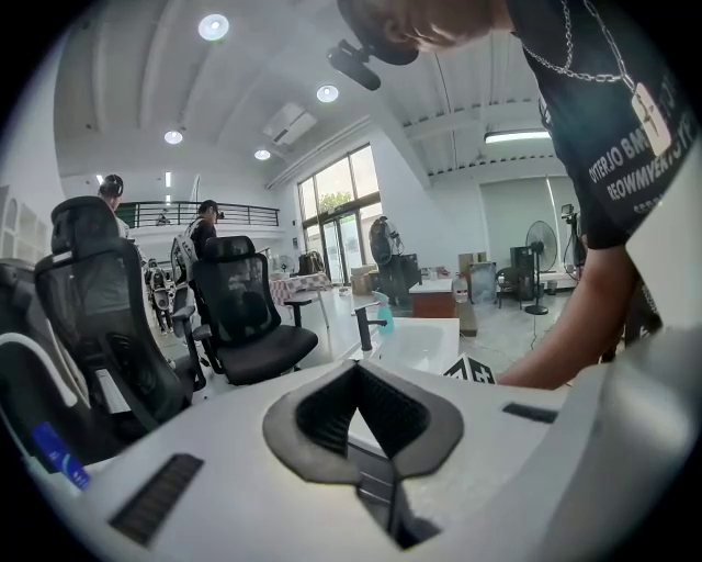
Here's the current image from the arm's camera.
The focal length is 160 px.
(1) If I drew a straight line from the spot at (380, 164) to the spot at (415, 294), how long would it be, in m? Format: JSON
Solution: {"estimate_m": 3.84}
(2) What's the additional depth of the spot at (414, 292) compared with the spot at (383, 329), in m? Format: JSON
Solution: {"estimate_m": 0.83}
(3) Estimate, in the real 3D scene, the distance from the spot at (216, 271) to the spot at (486, 171). (Unit: m) Format: JSON
Solution: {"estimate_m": 4.86}
(4) depth of the spot at (216, 271)
(Unit: m) Format: JSON
Solution: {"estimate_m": 0.89}
